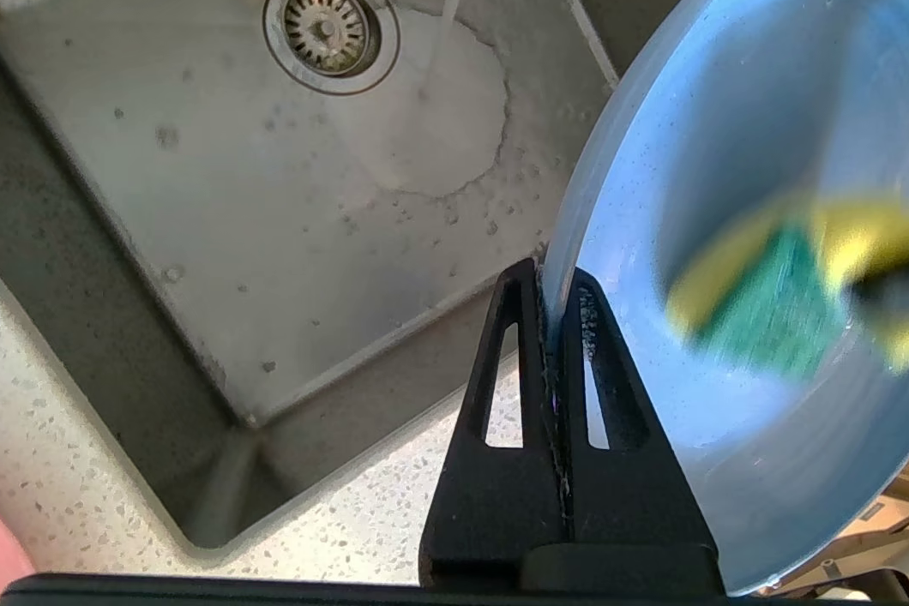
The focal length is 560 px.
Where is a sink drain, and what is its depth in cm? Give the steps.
Pixel: (330, 26)
Edges: (267, 42), (399, 42)
Apparent span = 399 − 267 = 132 px
True span ≈ 11.5 cm
Depth = focal length × true span / apparent span = 560 × 11.5 / 132 = 48.8 cm
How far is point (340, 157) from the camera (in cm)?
49.5
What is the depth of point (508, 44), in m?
0.55
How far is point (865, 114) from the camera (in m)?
0.18
